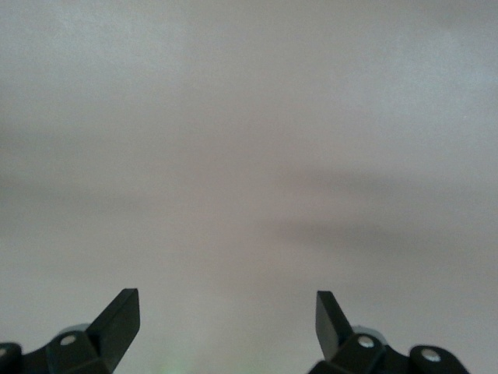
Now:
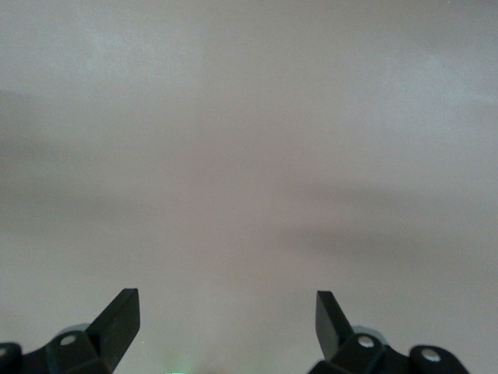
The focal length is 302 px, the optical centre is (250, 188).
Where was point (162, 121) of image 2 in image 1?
[141, 109]
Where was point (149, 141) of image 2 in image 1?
[127, 132]
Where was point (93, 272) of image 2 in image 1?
[71, 275]
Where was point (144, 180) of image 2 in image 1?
[123, 175]
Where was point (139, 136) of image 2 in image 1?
[116, 126]
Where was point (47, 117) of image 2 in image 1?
[10, 104]
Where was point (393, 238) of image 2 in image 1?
[399, 238]
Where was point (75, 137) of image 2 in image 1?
[43, 127]
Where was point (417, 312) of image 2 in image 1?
[423, 316]
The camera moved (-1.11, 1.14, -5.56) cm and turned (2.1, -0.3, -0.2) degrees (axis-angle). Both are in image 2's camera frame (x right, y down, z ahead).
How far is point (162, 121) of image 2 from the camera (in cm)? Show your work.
In image 1: (141, 109)
Lens distortion: small
Without the rotation = (141, 109) rotated by (-2.1, 0.3, 0.2) degrees = (144, 120)
Shift in x = 144 - 162 = -18 px
Pixels from centre = 144 - 250 = -106 px
Depth = (focal length * move right - pixels from centre * move ahead) / shift = (302 * (-1.11) - (-106) * (-5.56)) / (-18) = (-335.22 - 589.36) / (-18) = -924.58 / (-18) = 51.4 cm
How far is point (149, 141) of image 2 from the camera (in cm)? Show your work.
In image 1: (127, 132)
Lens distortion: small
Without the rotation = (127, 132) rotated by (-2.1, 0.3, 0.2) degrees = (130, 143)
Shift in x = 130 - 149 = -19 px
Pixels from centre = 130 - 250 = -120 px
Depth = (focal length * move right - pixels from centre * move ahead) / shift = (302 * (-1.11) - (-120) * (-5.56)) / (-19) = (-335.22 - 667.2) / (-19) = -1002.42 / (-19) = 52.8 cm
